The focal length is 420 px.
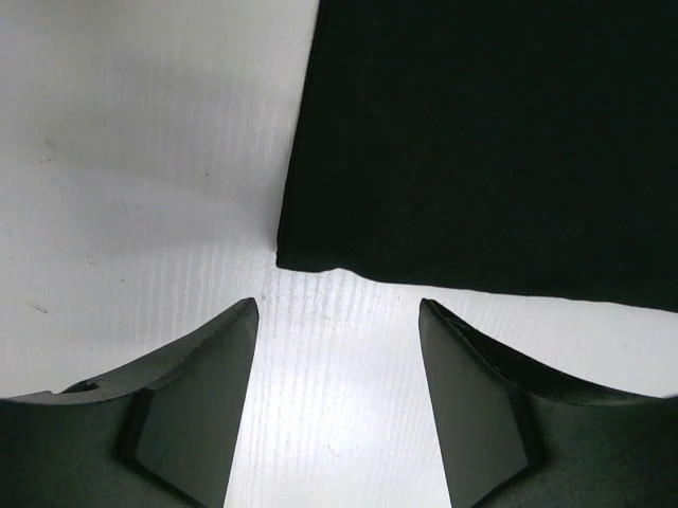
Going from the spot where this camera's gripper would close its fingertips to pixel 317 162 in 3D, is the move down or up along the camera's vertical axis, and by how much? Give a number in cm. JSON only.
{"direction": "up", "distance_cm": 5.8}

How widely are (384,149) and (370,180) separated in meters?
0.014

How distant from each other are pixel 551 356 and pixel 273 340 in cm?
16.8

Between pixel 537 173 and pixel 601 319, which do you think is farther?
pixel 601 319

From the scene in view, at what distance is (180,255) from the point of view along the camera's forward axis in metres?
0.175

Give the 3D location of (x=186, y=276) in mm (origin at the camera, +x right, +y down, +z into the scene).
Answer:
(-67, 7, 179)

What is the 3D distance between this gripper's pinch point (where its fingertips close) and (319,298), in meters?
0.050

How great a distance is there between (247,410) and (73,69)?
0.541ft

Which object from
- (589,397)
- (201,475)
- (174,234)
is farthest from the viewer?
(174,234)

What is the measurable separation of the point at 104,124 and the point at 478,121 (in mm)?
152

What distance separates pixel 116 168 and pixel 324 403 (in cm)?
15.0

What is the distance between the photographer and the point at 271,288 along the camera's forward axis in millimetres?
191

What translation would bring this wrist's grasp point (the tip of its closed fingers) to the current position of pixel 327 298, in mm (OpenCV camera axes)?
(-5, 1, 50)

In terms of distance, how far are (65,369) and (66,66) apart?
12.4 cm

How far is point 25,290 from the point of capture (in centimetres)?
16.5

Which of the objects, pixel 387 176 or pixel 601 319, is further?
pixel 601 319

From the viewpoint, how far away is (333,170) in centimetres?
17.6

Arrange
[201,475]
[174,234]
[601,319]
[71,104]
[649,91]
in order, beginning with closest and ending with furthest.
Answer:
[201,475] → [71,104] → [174,234] → [649,91] → [601,319]

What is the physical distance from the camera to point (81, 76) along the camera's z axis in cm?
14.4

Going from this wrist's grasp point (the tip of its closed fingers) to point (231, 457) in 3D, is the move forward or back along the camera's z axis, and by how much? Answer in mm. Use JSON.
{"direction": "back", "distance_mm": 34}

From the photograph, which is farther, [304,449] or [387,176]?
[304,449]

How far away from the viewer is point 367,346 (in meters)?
0.215

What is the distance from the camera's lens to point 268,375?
207mm

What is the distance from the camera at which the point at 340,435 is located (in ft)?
0.763

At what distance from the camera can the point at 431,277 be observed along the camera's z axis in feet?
0.676

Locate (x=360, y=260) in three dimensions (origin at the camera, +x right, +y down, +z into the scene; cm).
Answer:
(0.9, 0.0, 19.4)

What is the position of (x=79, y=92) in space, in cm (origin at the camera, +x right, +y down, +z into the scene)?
(-9.3, -6.0, 14.6)
